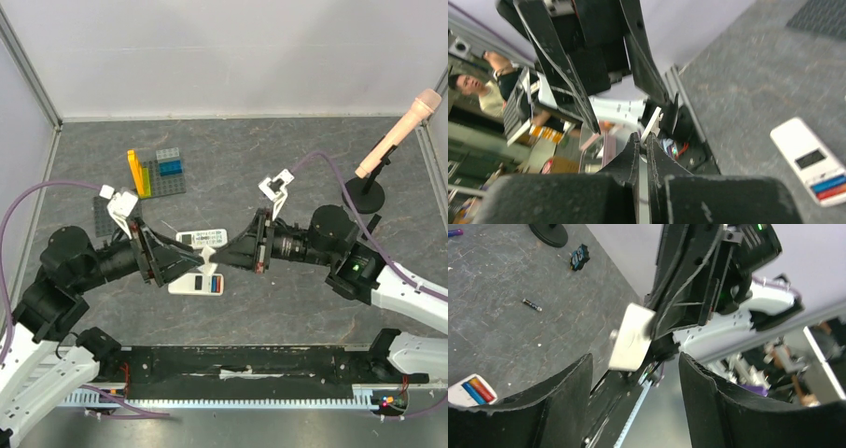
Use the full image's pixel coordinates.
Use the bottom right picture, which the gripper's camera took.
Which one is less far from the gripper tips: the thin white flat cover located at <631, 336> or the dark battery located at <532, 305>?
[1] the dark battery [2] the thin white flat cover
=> [2] the thin white flat cover
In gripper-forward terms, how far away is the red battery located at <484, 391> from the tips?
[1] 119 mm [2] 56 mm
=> [2] 56 mm
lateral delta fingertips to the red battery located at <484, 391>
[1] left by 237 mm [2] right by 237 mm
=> [1] left by 237 mm
